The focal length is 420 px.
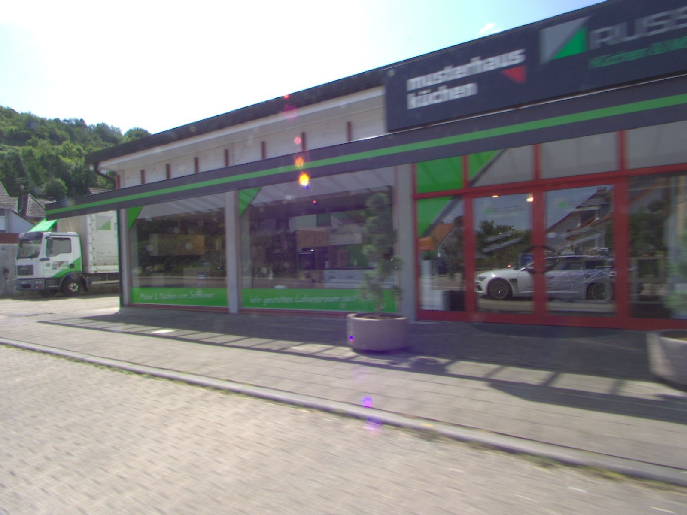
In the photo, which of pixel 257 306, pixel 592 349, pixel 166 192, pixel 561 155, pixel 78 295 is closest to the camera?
pixel 592 349

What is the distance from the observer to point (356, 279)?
410 inches

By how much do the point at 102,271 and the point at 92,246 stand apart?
1101 mm

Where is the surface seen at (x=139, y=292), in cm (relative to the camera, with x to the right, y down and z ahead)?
(-601, 98, 1219)

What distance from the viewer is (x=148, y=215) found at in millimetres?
11914

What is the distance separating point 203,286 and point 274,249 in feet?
10.9

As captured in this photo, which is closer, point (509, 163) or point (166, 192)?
point (509, 163)

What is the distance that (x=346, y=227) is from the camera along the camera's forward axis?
37.1 ft

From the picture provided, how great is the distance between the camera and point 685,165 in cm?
593

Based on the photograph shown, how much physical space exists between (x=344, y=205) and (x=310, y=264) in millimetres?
1785

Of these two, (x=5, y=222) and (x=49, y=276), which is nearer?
(x=49, y=276)

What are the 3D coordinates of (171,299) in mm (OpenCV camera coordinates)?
(-4759, 1111, 11503)

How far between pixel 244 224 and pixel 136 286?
15.3 feet

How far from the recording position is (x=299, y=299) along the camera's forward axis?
931cm

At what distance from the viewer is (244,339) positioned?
678cm

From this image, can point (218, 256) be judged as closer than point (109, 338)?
No

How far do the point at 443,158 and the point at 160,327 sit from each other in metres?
6.07

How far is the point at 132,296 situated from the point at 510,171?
10.8 meters

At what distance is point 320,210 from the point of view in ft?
40.0

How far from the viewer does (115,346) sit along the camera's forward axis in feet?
20.6

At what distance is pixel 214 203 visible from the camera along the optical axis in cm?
1057

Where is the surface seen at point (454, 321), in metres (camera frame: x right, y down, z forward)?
(1.96, 1.10, 7.54)

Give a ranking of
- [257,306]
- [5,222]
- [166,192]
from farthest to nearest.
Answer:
1. [5,222]
2. [257,306]
3. [166,192]
